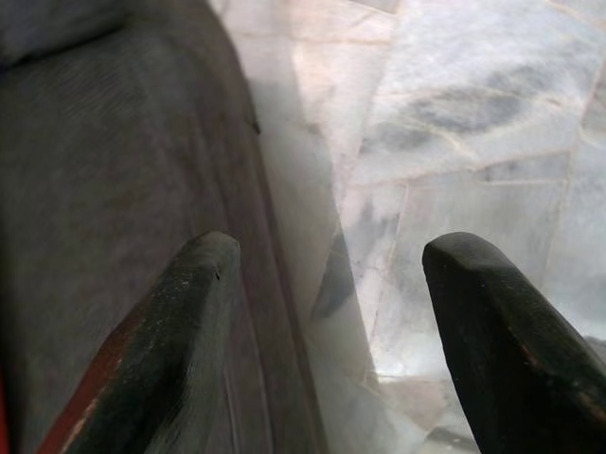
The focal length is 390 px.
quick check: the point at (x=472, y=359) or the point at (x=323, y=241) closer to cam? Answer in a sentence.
The point at (x=472, y=359) is nearer the lens.
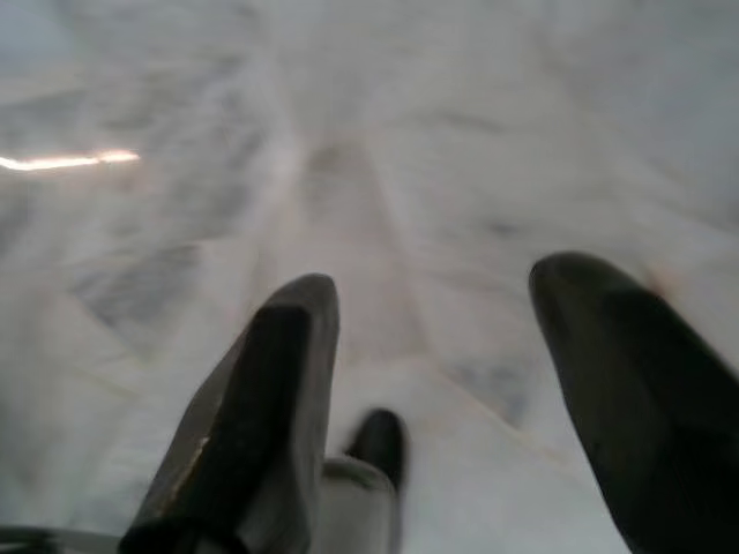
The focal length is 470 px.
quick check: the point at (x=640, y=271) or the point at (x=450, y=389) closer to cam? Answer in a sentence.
The point at (x=450, y=389) is nearer the lens.
